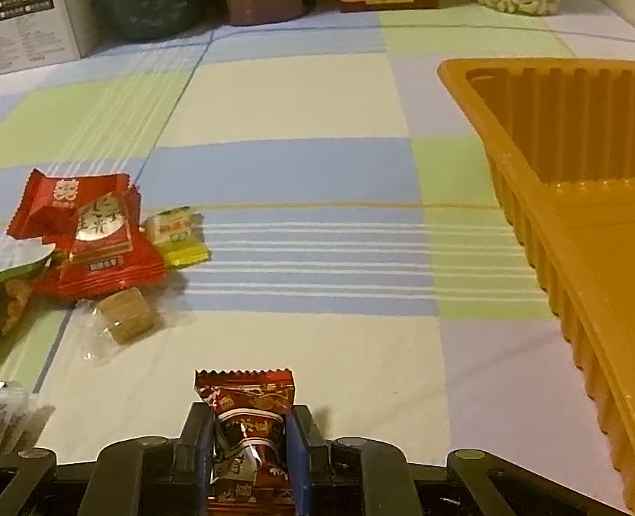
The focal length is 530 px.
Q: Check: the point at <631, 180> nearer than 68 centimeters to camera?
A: yes
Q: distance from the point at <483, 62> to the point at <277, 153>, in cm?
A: 13.8 centimeters
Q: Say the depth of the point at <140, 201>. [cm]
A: 30.4 centimeters
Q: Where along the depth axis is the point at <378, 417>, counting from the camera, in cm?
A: 18.9 centimeters
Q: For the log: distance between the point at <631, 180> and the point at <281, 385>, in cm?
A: 25.0 centimeters
